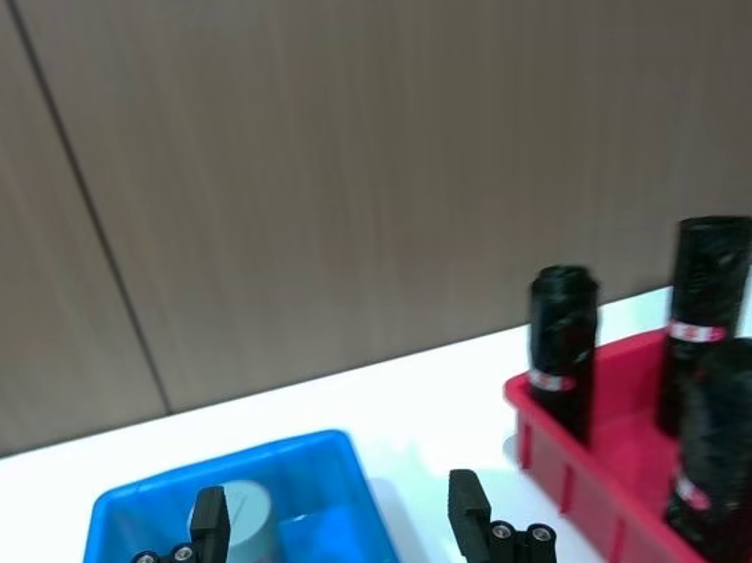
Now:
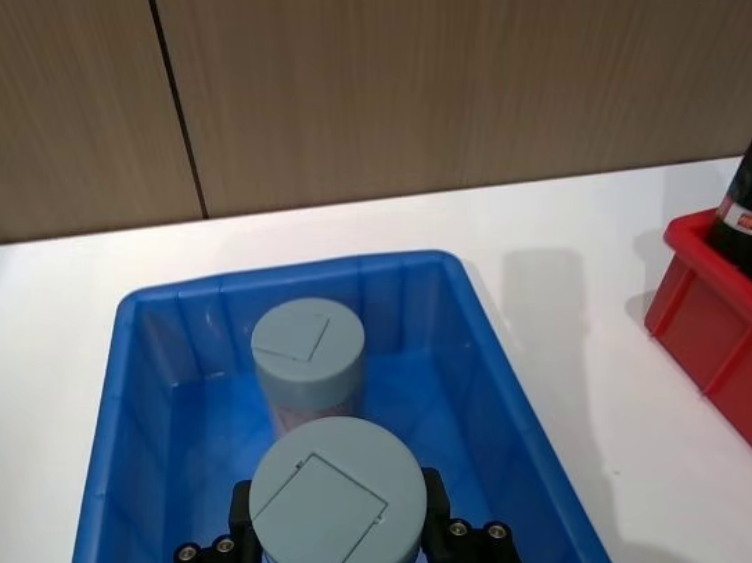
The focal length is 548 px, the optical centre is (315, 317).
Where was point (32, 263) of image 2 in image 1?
[26, 472]
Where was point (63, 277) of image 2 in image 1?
[52, 481]
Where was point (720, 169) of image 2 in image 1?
hidden
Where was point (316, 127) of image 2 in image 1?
[248, 335]
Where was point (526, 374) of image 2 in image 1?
[425, 516]
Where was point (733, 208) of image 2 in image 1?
[533, 370]
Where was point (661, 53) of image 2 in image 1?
[499, 247]
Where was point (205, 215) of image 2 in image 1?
[169, 411]
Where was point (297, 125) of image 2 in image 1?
[233, 335]
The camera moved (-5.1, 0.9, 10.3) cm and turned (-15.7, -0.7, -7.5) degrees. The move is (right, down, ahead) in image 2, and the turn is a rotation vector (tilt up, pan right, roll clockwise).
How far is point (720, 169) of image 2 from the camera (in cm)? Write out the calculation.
Same point in image 1: hidden, so can't triangulate
Depth ≈ 46.7 cm
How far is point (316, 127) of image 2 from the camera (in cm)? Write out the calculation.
Same point in image 1: (248, 335)
Lens distortion: small
With the camera's turn undone = (248, 335) rotated by (15.7, 0.7, 7.5) degrees = (261, 174)
Disparity in x = 261 - 316 = -55 px
Pixels from centre = 261 - 315 = -54 px
Depth = (focal length × move right - pixels from centre × move ahead) / disparity = (548 × (-5.1) - (-54) × 10.3) / (-55) = (-2794.8 - (-556.2)) / (-55) = -2238.6 / (-55) = 40.7 cm
